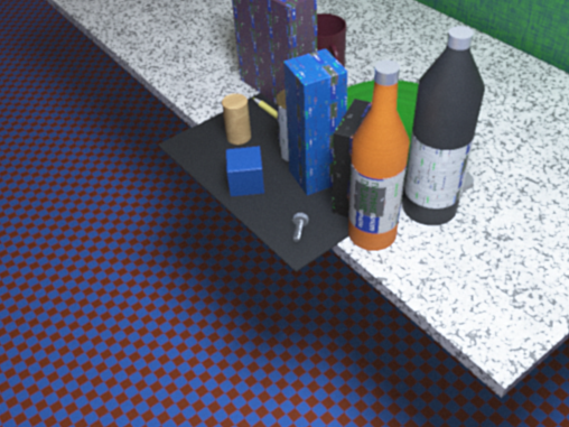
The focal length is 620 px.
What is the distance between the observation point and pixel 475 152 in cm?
110.5

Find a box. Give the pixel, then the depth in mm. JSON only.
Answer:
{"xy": [270, 27], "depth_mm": 1113}

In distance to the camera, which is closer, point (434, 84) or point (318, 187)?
point (434, 84)

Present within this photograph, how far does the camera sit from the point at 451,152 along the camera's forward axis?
877mm

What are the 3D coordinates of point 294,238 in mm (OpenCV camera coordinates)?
(15, 38, 959)

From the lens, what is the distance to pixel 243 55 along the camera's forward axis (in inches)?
48.47

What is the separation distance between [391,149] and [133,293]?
112.2cm

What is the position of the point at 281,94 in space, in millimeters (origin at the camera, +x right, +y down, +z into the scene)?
(-5, -198, 1040)

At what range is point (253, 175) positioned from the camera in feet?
3.350

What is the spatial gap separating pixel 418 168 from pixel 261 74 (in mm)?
434

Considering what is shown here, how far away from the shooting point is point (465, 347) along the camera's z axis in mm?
833

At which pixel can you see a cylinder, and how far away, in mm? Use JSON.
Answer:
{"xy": [236, 118], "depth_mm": 1103}

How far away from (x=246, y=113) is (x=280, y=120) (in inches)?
3.61

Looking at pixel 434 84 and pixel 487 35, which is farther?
pixel 487 35

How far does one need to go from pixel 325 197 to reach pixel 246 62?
364 millimetres

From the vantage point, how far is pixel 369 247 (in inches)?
37.37

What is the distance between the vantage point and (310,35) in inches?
43.90

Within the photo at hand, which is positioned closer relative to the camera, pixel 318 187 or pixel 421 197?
pixel 421 197

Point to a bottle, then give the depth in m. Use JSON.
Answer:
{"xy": [442, 132], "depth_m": 0.854}

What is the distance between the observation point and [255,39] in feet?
3.835
